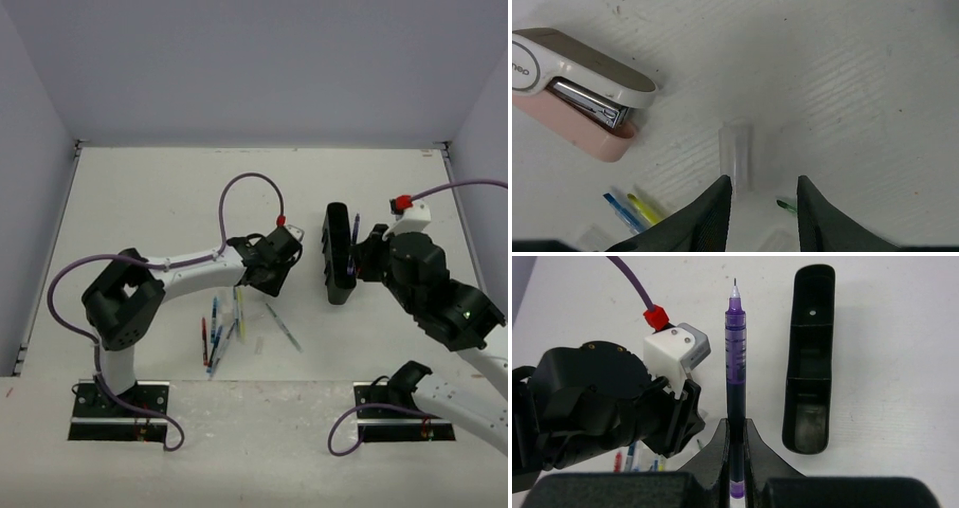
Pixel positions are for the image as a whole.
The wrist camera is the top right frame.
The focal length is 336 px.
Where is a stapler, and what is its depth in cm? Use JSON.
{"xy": [571, 92], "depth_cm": 14.6}
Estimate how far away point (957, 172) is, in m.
0.187
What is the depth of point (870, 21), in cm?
15.7
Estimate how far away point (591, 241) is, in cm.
19.9
